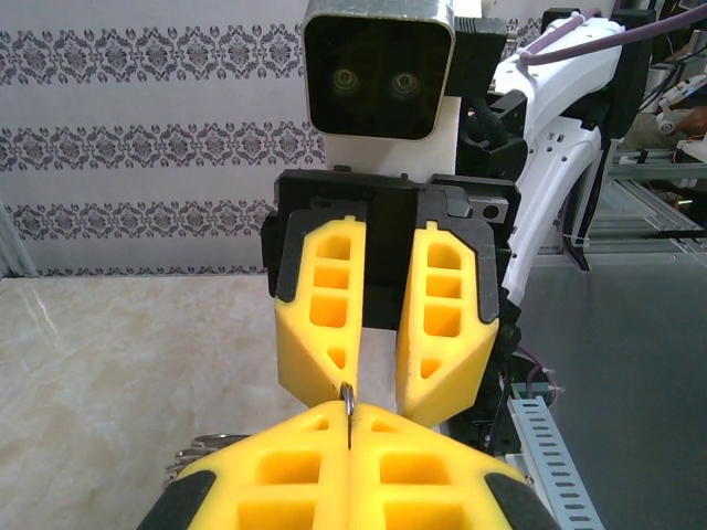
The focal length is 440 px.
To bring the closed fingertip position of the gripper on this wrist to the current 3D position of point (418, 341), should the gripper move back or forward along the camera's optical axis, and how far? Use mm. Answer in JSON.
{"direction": "forward", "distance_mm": 24}

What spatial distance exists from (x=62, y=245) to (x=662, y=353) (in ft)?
3.23

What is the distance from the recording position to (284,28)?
0.60 metres

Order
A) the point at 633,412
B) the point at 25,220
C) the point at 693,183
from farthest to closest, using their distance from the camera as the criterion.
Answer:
1. the point at 693,183
2. the point at 25,220
3. the point at 633,412

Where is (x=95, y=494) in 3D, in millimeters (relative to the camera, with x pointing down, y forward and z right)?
(225, 428, -250)

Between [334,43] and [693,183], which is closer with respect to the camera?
[334,43]

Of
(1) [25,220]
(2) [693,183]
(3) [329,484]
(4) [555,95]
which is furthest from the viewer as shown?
(2) [693,183]

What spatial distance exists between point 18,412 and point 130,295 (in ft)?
0.77

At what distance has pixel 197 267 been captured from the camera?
0.82 metres

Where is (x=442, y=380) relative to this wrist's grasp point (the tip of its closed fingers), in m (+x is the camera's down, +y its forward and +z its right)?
(-0.006, 0.017, 0.024)

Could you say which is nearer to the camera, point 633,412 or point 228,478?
point 228,478

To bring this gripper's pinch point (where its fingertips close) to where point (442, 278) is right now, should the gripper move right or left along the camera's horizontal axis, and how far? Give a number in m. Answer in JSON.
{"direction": "right", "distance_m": 0.028}

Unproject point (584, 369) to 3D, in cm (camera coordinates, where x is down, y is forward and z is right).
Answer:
(12.8, 54.8, 30.4)

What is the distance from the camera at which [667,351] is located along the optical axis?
56.9 centimetres

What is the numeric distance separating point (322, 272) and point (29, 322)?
0.70 meters

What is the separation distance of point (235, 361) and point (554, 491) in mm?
394

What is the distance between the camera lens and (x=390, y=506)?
5.9cm

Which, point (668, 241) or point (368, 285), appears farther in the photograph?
point (668, 241)

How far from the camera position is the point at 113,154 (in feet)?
2.31

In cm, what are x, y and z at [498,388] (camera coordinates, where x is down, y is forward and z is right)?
(13.5, 49.0, 17.3)

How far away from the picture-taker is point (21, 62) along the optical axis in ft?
2.06

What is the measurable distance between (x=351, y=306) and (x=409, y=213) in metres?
0.05

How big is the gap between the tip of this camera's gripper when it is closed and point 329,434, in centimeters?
1.8

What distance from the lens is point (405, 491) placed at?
6.0 centimetres

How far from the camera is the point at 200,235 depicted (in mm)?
784

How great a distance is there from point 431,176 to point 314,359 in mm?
99

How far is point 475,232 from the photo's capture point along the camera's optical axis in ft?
0.48
